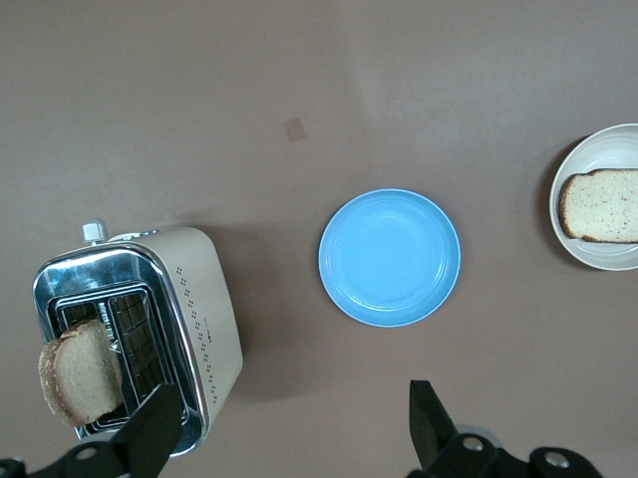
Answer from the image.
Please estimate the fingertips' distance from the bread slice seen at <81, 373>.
33.3 cm
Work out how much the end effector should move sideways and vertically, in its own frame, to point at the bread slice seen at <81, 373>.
left by 23.5 cm and down by 9.0 cm
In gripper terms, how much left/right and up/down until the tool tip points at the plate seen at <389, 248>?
right by 10.5 cm and up by 2.0 cm
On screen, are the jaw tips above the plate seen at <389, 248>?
no
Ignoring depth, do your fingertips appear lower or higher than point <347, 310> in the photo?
lower
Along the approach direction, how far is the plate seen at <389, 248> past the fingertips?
39.3 cm
